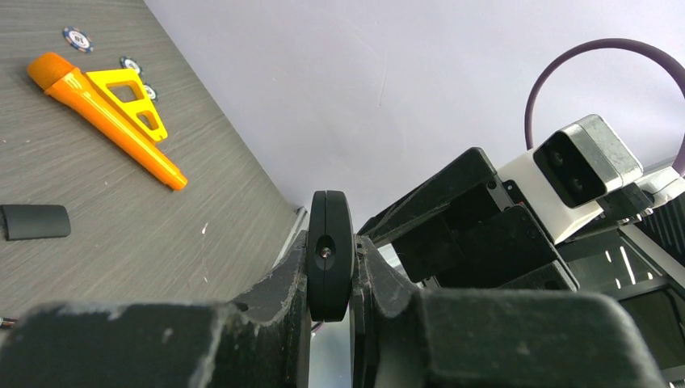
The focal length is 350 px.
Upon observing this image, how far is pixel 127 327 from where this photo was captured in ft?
0.105

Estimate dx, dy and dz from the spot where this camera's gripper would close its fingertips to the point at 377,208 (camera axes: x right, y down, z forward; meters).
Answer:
(0.093, 0.018, 0.749)

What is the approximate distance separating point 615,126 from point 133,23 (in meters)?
1.008

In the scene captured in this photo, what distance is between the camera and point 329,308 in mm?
103

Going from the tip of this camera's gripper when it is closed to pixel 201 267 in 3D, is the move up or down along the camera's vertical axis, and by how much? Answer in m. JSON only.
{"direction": "down", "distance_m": 0.095}

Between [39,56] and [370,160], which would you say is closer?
[39,56]

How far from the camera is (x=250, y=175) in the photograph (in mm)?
781

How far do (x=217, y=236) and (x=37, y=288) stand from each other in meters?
0.273

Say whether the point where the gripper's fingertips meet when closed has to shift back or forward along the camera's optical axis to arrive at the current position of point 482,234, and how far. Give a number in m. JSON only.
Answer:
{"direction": "forward", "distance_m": 0.075}

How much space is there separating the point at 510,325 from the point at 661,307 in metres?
4.097

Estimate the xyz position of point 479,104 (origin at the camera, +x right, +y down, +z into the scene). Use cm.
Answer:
(29.9, -19.7, 75.9)

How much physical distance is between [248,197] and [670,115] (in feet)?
2.957

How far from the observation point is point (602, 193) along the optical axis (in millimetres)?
184

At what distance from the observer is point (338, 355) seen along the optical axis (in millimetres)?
770

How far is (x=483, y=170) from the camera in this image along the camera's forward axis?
0.217 meters

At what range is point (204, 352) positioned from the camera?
0.031 meters

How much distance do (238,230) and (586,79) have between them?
767 mm

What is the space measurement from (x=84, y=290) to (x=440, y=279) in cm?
38.5

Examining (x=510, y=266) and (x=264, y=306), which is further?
(x=510, y=266)

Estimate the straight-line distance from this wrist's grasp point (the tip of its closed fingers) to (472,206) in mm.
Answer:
121

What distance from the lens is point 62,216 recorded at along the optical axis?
0.392 m

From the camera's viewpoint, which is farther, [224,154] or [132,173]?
[224,154]

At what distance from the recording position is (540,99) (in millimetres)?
740

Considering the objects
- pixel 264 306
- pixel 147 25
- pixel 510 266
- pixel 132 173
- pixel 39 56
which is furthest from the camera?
pixel 147 25

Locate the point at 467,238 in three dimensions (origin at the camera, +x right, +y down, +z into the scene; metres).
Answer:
(0.083, 0.029, 0.231)

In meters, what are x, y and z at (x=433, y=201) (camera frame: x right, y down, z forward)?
(0.058, 0.004, 0.224)

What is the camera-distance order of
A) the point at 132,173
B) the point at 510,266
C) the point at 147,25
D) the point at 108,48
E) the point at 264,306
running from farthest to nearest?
the point at 147,25 → the point at 108,48 → the point at 132,173 → the point at 510,266 → the point at 264,306
